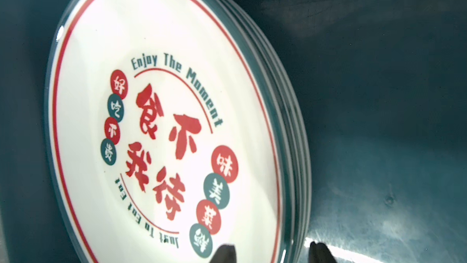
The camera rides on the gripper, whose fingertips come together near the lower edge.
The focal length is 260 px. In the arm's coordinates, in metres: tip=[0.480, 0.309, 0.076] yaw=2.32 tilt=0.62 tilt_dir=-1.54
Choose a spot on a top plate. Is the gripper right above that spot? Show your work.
Top plate: pixel (166, 159)
Where the gripper would land: (282, 239)
Offset right in the image ≈ -0.085 m
Offset up in the image ≈ 0.016 m
Image right, in the arm's axes = (cos(yaw), sin(yaw)) = (cos(2.32), sin(2.32)) = (-0.681, 0.732)
Image up, in the arm's axes = (-sin(yaw), cos(yaw)) = (-0.732, -0.681)
Move = offset right × image right + offset up × image up = -0.085 × (-0.681, 0.732) + 0.016 × (-0.732, -0.681) = (0.046, -0.073) m
Target = tip + move = (0.480, 0.309) + (0.046, -0.073) = (0.526, 0.236) m
Distance to move = √(0.046² + (-0.073)²) = 0.086 m
Lined up (within 0.02 m)? 0.086 ≥ 0.02, so no
